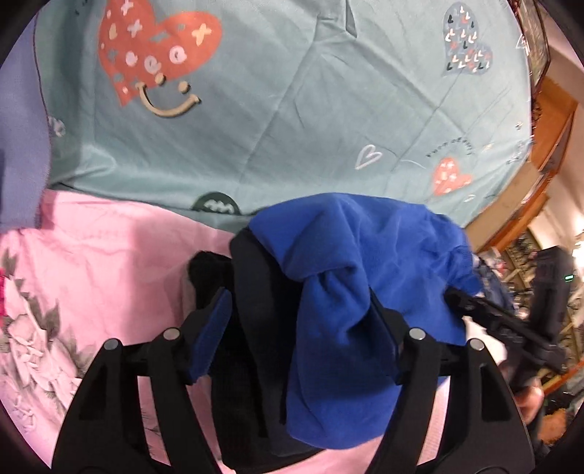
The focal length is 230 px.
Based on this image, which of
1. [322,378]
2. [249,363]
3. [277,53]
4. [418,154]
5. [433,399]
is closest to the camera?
[433,399]

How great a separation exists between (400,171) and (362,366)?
1.205 ft

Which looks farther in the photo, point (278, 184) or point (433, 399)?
point (278, 184)

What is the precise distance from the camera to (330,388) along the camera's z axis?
0.290 feet

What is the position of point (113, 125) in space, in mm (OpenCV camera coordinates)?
(-231, -137, 198)

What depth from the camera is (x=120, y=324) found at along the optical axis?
16.7 cm

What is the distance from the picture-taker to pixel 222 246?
0.28m

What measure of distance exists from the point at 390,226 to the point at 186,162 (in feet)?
0.85

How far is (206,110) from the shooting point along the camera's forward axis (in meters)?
0.21

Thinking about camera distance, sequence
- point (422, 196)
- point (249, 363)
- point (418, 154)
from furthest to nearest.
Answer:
point (422, 196) > point (418, 154) > point (249, 363)

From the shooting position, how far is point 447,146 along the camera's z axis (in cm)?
35.0

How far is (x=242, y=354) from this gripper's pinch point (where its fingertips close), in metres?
0.07

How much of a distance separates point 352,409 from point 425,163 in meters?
0.43

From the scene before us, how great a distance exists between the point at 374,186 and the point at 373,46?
9.41 inches

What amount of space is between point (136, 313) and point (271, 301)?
16.4 cm

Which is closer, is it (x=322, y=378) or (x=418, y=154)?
(x=322, y=378)

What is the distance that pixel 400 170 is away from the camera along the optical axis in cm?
36.6

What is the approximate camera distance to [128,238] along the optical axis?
207mm

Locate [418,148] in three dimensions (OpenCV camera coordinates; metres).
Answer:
(0.227, -0.149, 0.336)

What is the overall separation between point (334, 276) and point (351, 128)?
0.25 metres

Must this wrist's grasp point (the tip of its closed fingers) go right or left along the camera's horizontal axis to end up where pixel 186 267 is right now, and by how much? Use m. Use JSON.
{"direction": "left", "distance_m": 0.113}

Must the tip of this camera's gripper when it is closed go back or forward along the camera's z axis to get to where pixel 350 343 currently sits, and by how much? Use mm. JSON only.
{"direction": "back", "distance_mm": 38}

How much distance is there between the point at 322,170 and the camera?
0.33 meters

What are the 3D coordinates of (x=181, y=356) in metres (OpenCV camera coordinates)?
(-0.039, 0.045, 0.064)

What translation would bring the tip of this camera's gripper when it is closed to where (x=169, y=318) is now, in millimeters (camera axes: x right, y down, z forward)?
(-127, 57, 68)

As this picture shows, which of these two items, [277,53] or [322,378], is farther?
[277,53]

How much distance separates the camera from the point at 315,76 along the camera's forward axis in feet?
0.68
